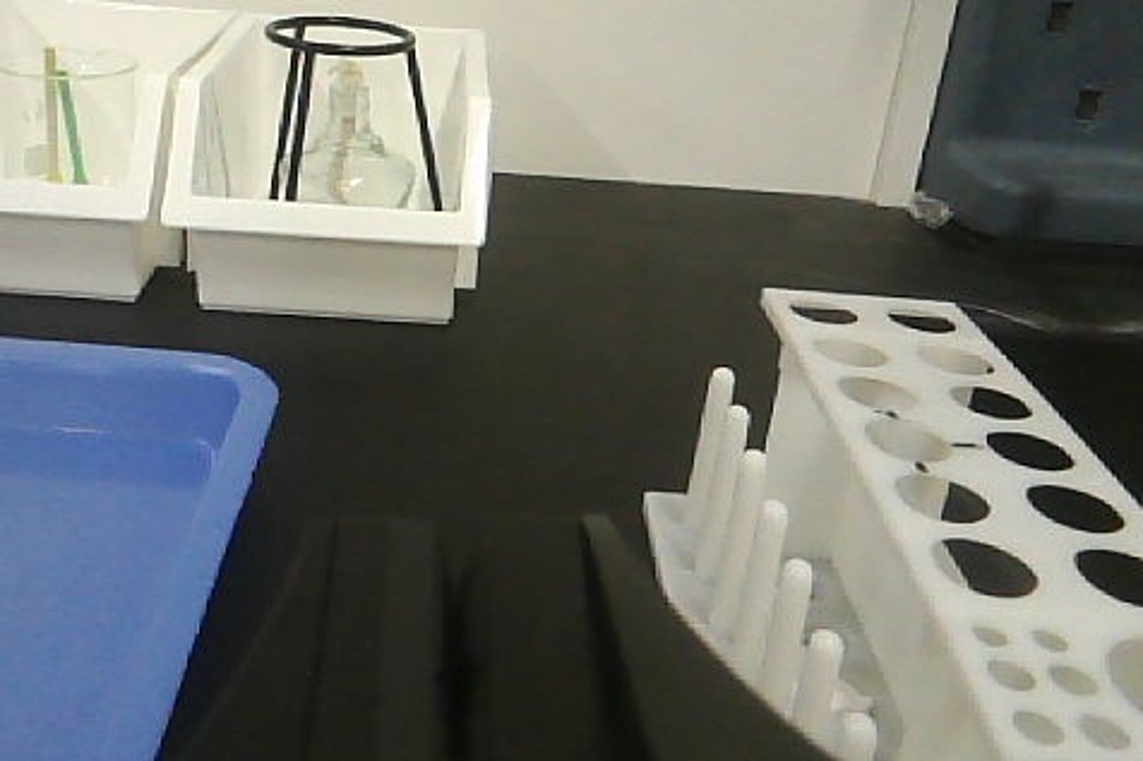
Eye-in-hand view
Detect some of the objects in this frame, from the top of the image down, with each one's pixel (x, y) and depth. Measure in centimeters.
black metal ring stand: [289, 32], 65.8 cm
white plastic bin: [248, 248], 58.3 cm

